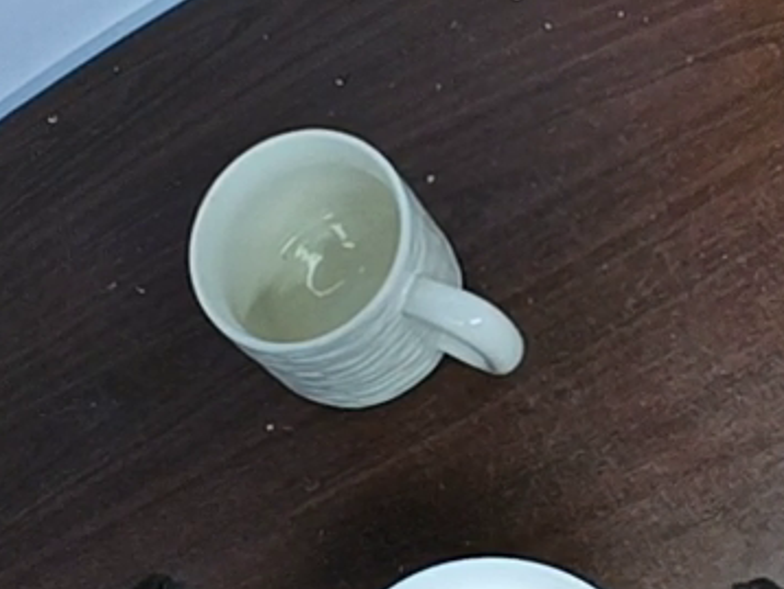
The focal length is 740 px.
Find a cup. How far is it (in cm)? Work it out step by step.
Location: (323, 268)
Opposite edges: (236, 158), (411, 386)
Size in pixels = sqrt((411 - 236)^2 + (386 - 158)^2) = 287 px
Actual size: about 12.1 cm
Distance = focal length * actual size / size in pixels = 740 * 12.1 / 287 = 31.2 cm
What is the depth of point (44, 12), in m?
0.442
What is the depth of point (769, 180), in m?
0.334
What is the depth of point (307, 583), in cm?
30.3
